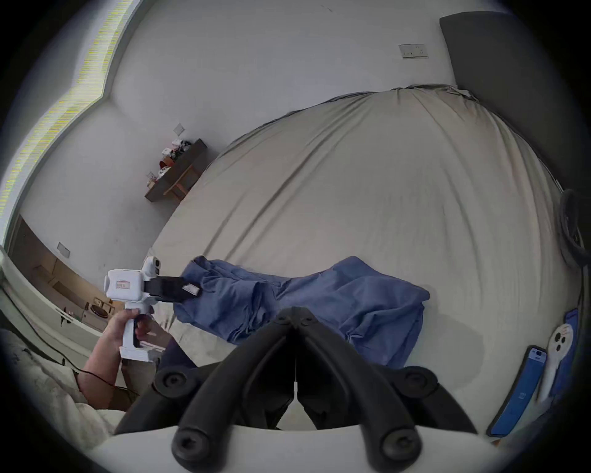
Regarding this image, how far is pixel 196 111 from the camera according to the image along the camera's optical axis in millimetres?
1204

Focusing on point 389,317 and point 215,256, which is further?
point 215,256

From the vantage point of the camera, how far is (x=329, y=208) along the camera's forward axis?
39.1 cm

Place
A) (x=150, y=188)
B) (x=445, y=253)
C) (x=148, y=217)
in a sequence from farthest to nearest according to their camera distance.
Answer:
(x=148, y=217) → (x=150, y=188) → (x=445, y=253)

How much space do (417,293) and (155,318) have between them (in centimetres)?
77.6

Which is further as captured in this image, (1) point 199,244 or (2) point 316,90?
(2) point 316,90

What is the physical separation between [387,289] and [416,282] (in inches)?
2.99

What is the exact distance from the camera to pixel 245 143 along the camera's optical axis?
3.738ft

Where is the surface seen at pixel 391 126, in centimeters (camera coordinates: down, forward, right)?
(-39.4, 47.9, 34.2)

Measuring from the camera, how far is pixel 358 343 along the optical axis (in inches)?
7.10

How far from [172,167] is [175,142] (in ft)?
1.515

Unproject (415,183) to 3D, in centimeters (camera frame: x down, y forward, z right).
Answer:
(-11.9, 31.7, 26.7)

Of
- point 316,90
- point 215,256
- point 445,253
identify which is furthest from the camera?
point 316,90

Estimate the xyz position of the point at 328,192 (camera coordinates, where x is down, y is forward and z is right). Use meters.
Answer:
(-0.111, 0.423, 0.082)

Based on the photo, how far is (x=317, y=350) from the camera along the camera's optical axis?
65mm

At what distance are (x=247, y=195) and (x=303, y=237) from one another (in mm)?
338

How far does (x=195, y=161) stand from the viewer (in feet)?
4.950

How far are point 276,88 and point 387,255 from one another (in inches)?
52.71

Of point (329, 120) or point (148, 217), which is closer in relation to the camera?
point (329, 120)

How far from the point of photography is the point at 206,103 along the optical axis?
1132 millimetres

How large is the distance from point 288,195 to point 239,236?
0.181 metres

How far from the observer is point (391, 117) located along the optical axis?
1.691 ft

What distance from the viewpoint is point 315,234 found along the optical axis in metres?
0.368
